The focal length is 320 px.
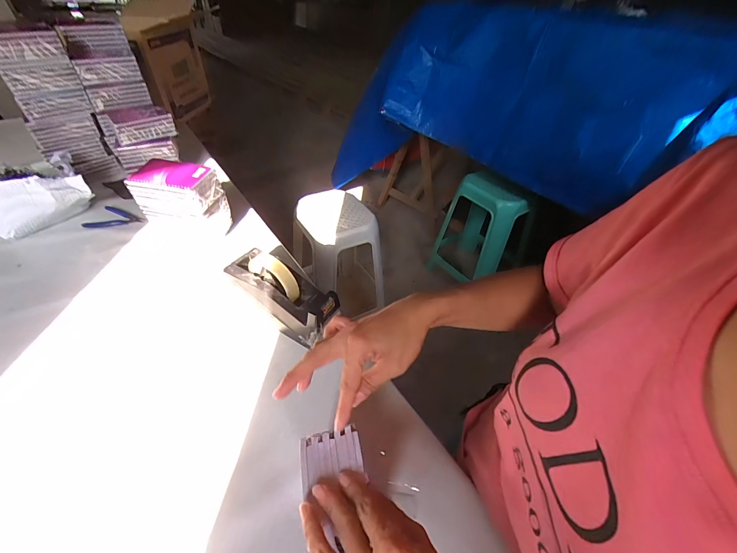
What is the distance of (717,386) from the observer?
6.27 inches

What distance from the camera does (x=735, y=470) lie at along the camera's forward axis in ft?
0.489

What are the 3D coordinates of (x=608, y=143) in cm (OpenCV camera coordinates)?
(81.0, -45.1, 109.6)

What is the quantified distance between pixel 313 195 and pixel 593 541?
123.4cm

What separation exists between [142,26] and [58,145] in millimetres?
487

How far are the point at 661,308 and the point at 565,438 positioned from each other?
10.7cm

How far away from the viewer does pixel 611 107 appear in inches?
40.38

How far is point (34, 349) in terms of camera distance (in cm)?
49.9

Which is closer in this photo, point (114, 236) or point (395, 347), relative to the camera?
point (395, 347)

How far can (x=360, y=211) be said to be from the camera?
125.2 centimetres

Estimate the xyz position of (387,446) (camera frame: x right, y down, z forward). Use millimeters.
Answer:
(25, 220, 420)

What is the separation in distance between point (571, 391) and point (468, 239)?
1730 mm

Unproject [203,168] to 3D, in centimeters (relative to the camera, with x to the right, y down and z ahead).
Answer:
(-31.0, -20.3, 60.9)

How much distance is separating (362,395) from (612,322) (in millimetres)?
210

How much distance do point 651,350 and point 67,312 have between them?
2.454 feet

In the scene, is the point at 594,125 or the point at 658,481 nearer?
the point at 658,481

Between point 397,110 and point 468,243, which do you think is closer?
point 397,110

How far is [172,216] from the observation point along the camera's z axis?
63.0 centimetres

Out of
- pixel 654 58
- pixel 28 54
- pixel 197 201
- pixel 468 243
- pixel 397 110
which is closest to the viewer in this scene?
pixel 197 201

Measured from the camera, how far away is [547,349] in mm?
256

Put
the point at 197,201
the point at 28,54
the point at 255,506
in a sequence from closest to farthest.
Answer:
the point at 255,506
the point at 197,201
the point at 28,54

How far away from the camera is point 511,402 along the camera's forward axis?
10.93 inches

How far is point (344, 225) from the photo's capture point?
3.875 ft
